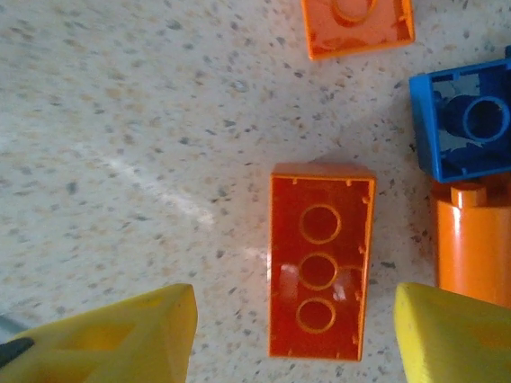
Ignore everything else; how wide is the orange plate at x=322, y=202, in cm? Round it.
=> Approximately 3 cm.
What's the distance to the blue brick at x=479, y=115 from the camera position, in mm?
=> Approximately 104 mm.
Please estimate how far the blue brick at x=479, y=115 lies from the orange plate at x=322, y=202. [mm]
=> Approximately 53 mm.
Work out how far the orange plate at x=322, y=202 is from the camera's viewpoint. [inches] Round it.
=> Approximately 4 in.
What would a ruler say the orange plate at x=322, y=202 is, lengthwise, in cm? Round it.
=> Approximately 7 cm.
